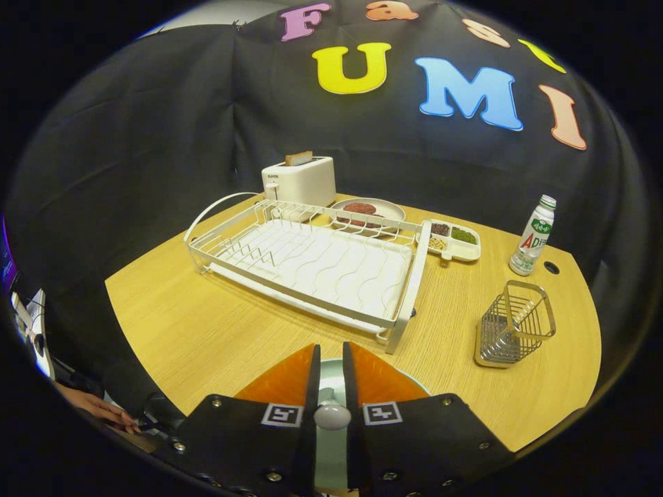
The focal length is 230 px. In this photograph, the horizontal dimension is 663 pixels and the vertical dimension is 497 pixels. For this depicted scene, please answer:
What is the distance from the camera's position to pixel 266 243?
0.481 meters

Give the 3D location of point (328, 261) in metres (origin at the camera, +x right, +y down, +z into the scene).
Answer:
(-0.006, 0.027, 0.416)

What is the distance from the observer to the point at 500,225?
24.07 inches

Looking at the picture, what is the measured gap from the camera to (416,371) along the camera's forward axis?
9.03 inches

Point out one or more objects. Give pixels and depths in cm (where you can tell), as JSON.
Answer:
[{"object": "plate", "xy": [328, 378]}, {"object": "spoon", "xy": [331, 417], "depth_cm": 6.1}, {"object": "rack", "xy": [300, 298], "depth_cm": 27.6}, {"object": "table", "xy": [197, 324], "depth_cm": 30.5}, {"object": "basket", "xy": [514, 324], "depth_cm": 16.6}]

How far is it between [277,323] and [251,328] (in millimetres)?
42

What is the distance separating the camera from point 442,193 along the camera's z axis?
2.185 feet

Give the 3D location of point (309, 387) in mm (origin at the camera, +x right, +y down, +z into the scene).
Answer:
(-11, 73, 85)

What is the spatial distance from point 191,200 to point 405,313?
2.978 ft

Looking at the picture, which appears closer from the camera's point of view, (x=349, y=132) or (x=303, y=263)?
(x=303, y=263)

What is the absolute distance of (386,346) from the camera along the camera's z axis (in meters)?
0.268

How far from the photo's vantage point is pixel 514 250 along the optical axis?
44.5 cm

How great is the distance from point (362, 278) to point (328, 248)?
4.44 inches

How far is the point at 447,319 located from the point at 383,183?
1.907ft

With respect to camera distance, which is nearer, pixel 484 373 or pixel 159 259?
pixel 484 373

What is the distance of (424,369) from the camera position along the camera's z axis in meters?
0.229

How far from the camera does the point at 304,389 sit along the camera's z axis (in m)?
0.082

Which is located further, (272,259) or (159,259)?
(159,259)
